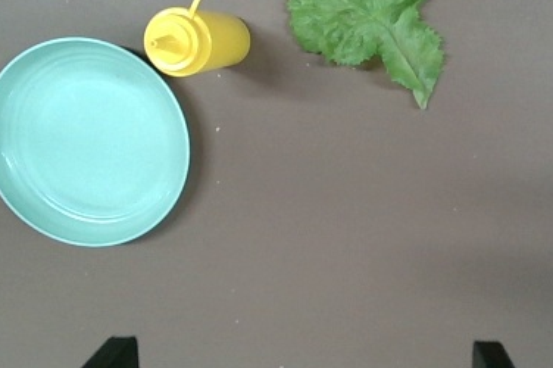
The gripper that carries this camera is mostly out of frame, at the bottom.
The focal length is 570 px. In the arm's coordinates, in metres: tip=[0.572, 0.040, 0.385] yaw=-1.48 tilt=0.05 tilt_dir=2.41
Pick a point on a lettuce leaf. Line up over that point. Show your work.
Lettuce leaf: at (366, 12)
Going straight down, the gripper lands at: (348, 147)
Offset right in the picture ≈ 0.017 m
Offset up in the picture ≈ 0.125 m
Picture right, in the arm's axes = (cos(yaw), sin(yaw)) = (cos(-1.48), sin(-1.48)) = (0.091, -0.996)
Picture up, in the arm's axes = (-sin(yaw), cos(yaw)) = (0.996, 0.091)
Move = offset right × picture right + offset up × picture up = 0.017 × (0.091, -0.996) + 0.125 × (0.996, 0.091) = (0.126, -0.006) m
Goal = tip + move = (0.572, 0.040) + (0.126, -0.006) = (0.698, 0.034) m
Length of the move = √(0.126² + (-0.006)²) = 0.126 m
Already lined up (within 0.02 m)? 0.126 ≥ 0.02, so no
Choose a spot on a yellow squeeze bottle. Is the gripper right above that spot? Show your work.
Yellow squeeze bottle: at (199, 41)
Going straight down, the gripper lands at: (348, 147)
Offset right in the picture ≈ -0.097 m
Offset up in the picture ≈ 0.096 m
Picture right, in the arm's axes = (cos(yaw), sin(yaw)) = (cos(-1.48), sin(-1.48)) = (0.091, -0.996)
Picture up, in the arm's axes = (-sin(yaw), cos(yaw)) = (0.996, 0.091)
Move = offset right × picture right + offset up × picture up = -0.097 × (0.091, -0.996) + 0.096 × (0.996, 0.091) = (0.087, 0.105) m
Goal = tip + move = (0.572, 0.040) + (0.087, 0.105) = (0.659, 0.145) m
Length of the move = √(0.087² + 0.105²) = 0.136 m
Lined up (within 0.02 m)? 0.136 ≥ 0.02, so no
